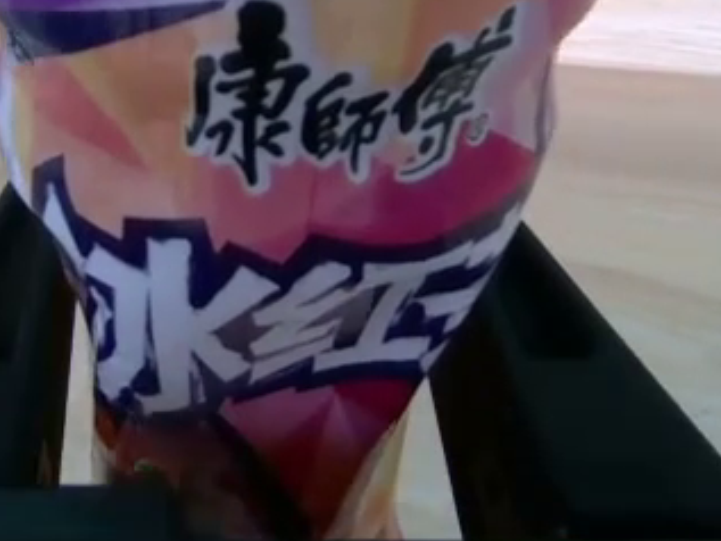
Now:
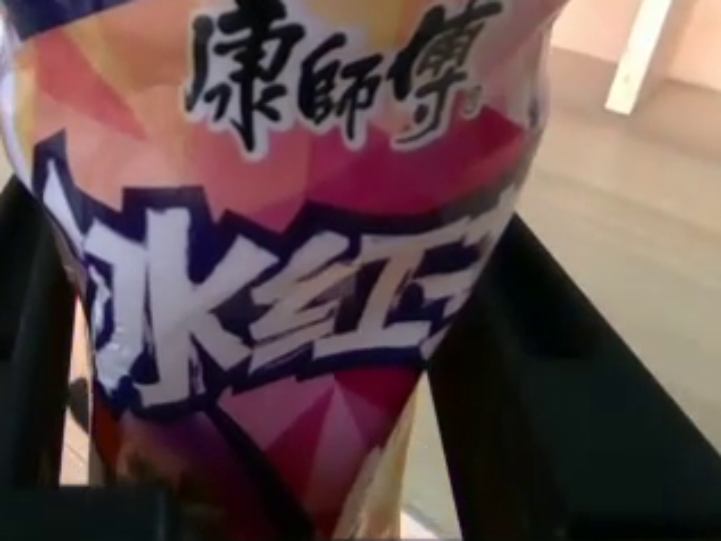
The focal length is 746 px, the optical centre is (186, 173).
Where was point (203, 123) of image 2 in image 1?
moved
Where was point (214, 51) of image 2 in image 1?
moved
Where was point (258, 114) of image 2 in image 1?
moved
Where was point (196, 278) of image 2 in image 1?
moved
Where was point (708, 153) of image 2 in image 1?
hidden
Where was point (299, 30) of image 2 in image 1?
moved
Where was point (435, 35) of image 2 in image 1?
on the gripper
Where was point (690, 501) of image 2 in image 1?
on the gripper
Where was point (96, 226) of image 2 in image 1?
on the gripper
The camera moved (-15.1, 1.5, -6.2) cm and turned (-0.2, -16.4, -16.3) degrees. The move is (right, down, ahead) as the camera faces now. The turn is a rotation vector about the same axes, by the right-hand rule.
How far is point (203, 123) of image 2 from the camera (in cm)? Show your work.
In image 1: it moved, so can't triangulate
Estimated depth ≈ 6.3 cm
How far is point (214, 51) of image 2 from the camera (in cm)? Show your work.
In image 1: it moved, so can't triangulate
Estimated depth ≈ 6.0 cm
